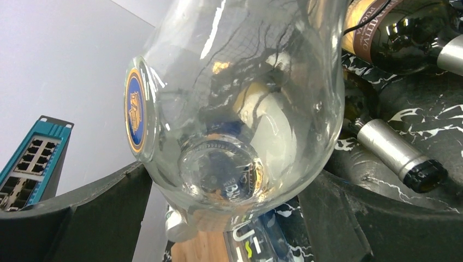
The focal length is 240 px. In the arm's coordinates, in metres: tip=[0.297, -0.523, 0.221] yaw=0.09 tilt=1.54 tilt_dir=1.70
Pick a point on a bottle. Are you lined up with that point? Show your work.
Bottle: pixel (409, 41)
Going straight down, the gripper lands at: (373, 219)
Error right in the picture ≈ 0.113 m
Error up in the picture ≈ 0.125 m
Picture right, in the arm's axes = (cos(yaw), sin(yaw)) = (cos(0.09), sin(0.09)) = (0.996, 0.090)
Picture up, in the arm's axes = (-sin(yaw), cos(yaw)) = (-0.090, 0.996)
Move = error right * picture right + error up * picture up = 0.113 * (0.996, 0.090) + 0.125 * (-0.090, 0.996) = (0.101, 0.135) m
Target = tip + move = (0.297, -0.523) + (0.101, 0.135) = (0.398, -0.388) m
Distance to move = sqrt(0.101^2 + 0.135^2) = 0.169 m
Lined up (within 0.02 m)? 0.169 >= 0.02, so no
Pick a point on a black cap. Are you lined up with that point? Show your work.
Black cap: pixel (425, 177)
Going straight down, the gripper lands at: (373, 219)
Error right in the picture ≈ 0.070 m
Error up in the picture ≈ 0.004 m
Picture right, in the arm's axes = (cos(yaw), sin(yaw)) = (cos(0.09), sin(0.09)) = (0.996, 0.090)
Picture up, in the arm's axes = (-sin(yaw), cos(yaw)) = (-0.090, 0.996)
Move = error right * picture right + error up * picture up = 0.070 * (0.996, 0.090) + 0.004 * (-0.090, 0.996) = (0.069, 0.010) m
Target = tip + move = (0.297, -0.523) + (0.069, 0.010) = (0.366, -0.513) m
Distance to move = sqrt(0.069^2 + 0.010^2) = 0.070 m
Lined up (within 0.02 m)? 0.070 >= 0.02, so no
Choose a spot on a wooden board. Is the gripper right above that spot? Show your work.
Wooden board: pixel (205, 248)
Going straight down, the gripper lands at: (373, 219)
Error right in the picture ≈ -0.302 m
Error up in the picture ≈ 0.017 m, after correcting for the viewing angle (in raw pixels, the point is below the landing spot)
Picture right, in the arm's axes = (cos(yaw), sin(yaw)) = (cos(0.09), sin(0.09)) = (0.996, 0.090)
Picture up, in the arm's axes = (-sin(yaw), cos(yaw)) = (-0.090, 0.996)
Move = error right * picture right + error up * picture up = -0.302 * (0.996, 0.090) + 0.017 * (-0.090, 0.996) = (-0.302, -0.010) m
Target = tip + move = (0.297, -0.523) + (-0.302, -0.010) = (-0.005, -0.533) m
Distance to move = sqrt((-0.302)^2 + (-0.010)^2) = 0.302 m
Lined up (within 0.02 m)? 0.302 >= 0.02, so no
